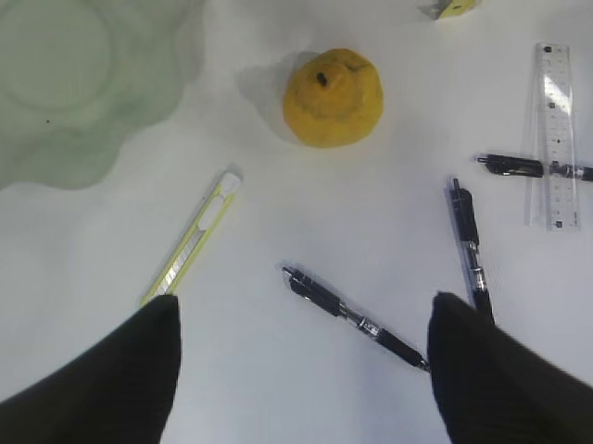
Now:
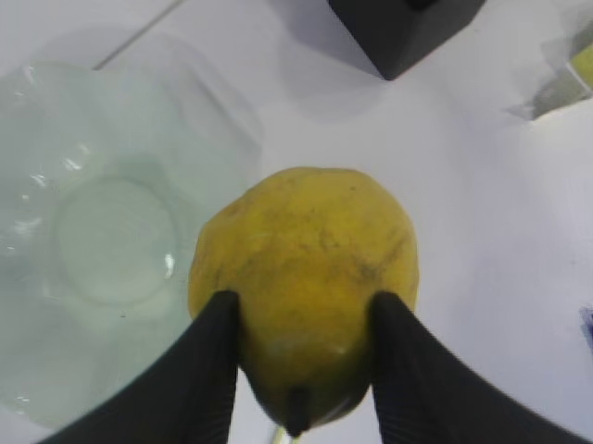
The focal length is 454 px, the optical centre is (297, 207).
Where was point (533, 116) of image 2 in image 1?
[436, 17]
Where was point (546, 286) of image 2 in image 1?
[424, 154]
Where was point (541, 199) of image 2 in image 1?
[432, 85]
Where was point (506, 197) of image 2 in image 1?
[406, 78]
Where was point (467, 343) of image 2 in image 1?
[357, 192]
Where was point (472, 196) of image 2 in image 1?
[379, 73]
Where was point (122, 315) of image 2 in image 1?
[52, 123]
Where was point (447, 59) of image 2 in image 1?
out of view
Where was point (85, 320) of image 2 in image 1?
[13, 121]
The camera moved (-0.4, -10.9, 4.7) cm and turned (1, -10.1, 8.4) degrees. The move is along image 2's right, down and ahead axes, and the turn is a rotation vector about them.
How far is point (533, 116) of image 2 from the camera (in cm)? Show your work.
Same point in image 1: (436, 17)
Lens distortion: small
Without the rotation = (436, 17) rotated by (-1, 10.1, -8.4) degrees = (496, -12)
Shift in y = -12 - 116 = -128 px
Pixels from centre = -12 - 207 = -219 px
Depth = (focal length * move down - pixels from centre * move ahead) / shift = (454 * (-10.9) - (-219) * 4.7) / (-128) = (-4948.6 - (-1029.3)) / (-128) = -3919.3 / (-128) = 30.6 cm
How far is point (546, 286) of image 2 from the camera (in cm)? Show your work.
Same point in image 1: (424, 154)
Lens distortion: small
Without the rotation = (424, 154) rotated by (-1, 10.1, -8.4) degrees = (506, 133)
Shift in y = 133 - 286 = -153 px
Pixels from centre = 133 - 207 = -74 px
Depth = (focal length * move down - pixels from centre * move ahead) / shift = (454 * (-10.9) - (-74) * 4.7) / (-153) = (-4948.6 - (-347.8)) / (-153) = -4600.8 / (-153) = 30.1 cm
